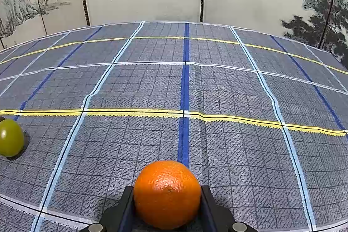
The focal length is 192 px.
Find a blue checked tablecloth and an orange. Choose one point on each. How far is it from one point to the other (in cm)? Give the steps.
Blue checked tablecloth: pixel (230, 93), depth ≈ 19.9 cm
Orange: pixel (167, 194), depth ≈ 9.6 cm
Offset across the image ≈ 10.8 cm
Depth offset = 19.9 − 9.6 = 10.3 cm
Distance = √(offset across the image² + depth offset²) = √(10.8² + 10.3²) = 14.9 cm
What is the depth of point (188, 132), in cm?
16.3
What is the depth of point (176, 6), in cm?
61.4
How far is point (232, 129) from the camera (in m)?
0.16
